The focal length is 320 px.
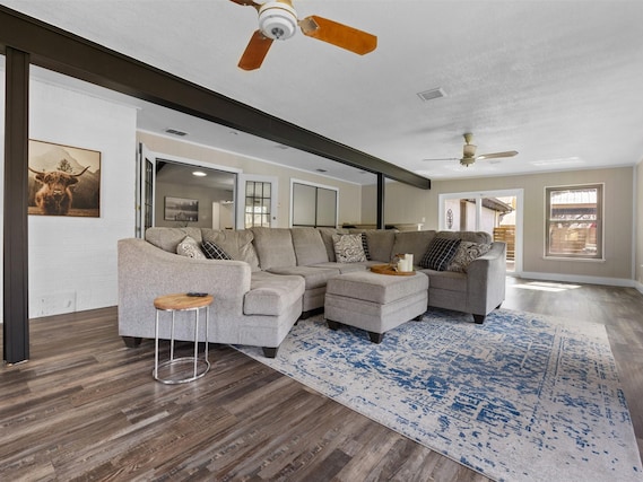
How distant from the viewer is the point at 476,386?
6.40 ft

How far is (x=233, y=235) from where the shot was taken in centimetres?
350

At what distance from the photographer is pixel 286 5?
156cm

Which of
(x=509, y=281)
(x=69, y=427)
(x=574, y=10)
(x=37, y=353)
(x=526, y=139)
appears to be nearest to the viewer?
(x=69, y=427)

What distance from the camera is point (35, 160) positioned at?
329 cm

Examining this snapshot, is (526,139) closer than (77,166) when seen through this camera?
No

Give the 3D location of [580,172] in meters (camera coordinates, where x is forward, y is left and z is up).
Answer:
(6.57, -5.41, 1.44)

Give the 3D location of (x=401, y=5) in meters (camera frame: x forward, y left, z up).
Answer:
(1.99, -0.50, 1.48)

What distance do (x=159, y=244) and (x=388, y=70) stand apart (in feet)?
8.26

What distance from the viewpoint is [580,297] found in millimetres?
4864

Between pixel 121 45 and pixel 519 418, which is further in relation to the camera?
pixel 121 45

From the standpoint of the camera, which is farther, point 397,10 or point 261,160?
point 261,160

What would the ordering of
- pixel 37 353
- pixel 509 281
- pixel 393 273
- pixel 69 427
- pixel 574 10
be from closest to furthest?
pixel 69 427 → pixel 574 10 → pixel 37 353 → pixel 393 273 → pixel 509 281

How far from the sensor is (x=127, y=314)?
242 centimetres

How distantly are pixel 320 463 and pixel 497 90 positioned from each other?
3.54 metres

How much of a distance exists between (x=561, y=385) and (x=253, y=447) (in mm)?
1886

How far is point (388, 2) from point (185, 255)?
7.63 feet

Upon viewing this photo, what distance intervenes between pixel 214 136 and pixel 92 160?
1755 millimetres

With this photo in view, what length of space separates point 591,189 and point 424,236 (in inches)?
188

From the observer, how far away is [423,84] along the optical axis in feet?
10.1

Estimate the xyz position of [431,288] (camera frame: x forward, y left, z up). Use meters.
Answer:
(3.62, -1.25, -0.54)

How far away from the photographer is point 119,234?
3902 millimetres

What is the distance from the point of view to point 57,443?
4.66 feet
